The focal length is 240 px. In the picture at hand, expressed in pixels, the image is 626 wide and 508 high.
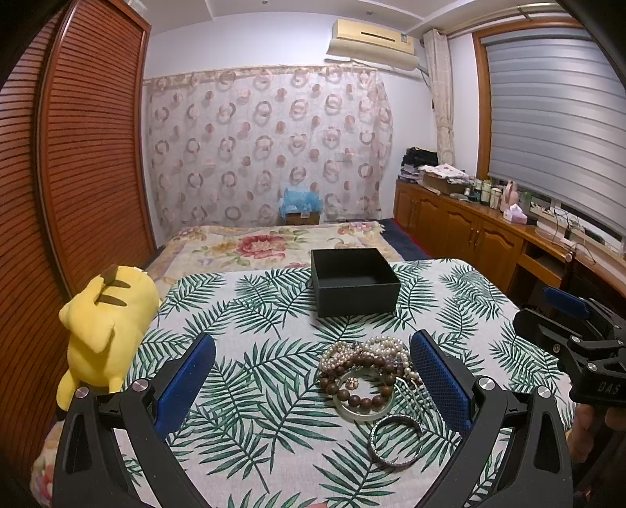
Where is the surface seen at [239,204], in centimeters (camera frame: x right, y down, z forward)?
(-67.0, -56.0, 208.9)

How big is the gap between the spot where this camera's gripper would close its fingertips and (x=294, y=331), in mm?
218

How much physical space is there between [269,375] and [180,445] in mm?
141

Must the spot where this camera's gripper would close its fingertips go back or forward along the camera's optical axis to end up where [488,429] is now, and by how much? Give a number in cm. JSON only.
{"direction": "back", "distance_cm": 8.9}

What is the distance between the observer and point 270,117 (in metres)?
1.795

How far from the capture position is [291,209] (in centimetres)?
208.4

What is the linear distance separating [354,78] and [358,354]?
2353 millimetres

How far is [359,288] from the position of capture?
0.343m

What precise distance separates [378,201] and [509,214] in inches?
53.30

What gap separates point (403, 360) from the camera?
264 millimetres

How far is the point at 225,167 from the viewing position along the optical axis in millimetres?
1911

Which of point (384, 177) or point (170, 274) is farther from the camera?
point (384, 177)

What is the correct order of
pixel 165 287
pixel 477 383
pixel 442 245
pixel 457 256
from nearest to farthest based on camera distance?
pixel 477 383 → pixel 165 287 → pixel 457 256 → pixel 442 245

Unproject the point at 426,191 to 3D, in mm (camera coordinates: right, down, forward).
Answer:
(961, -634, 1810)

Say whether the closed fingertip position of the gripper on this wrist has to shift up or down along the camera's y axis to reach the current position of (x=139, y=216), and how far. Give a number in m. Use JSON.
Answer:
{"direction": "up", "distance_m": 0.298}

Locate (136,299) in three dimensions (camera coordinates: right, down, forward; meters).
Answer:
(-0.491, 0.094, 0.536)

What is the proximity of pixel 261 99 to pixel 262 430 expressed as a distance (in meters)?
2.237

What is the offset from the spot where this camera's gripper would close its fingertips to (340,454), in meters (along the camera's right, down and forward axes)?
(0.027, 0.147, 0.049)

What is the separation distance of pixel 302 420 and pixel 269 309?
199 mm

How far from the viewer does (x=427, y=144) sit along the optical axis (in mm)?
2081

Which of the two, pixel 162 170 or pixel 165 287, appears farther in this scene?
pixel 162 170

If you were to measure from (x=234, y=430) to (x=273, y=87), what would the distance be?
89.89 inches

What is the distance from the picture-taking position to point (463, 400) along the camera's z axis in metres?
0.059

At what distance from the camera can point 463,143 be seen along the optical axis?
5.481 ft

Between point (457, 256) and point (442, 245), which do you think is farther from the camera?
point (442, 245)

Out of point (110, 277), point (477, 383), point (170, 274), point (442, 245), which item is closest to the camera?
point (477, 383)

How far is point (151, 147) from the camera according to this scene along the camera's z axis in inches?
64.64
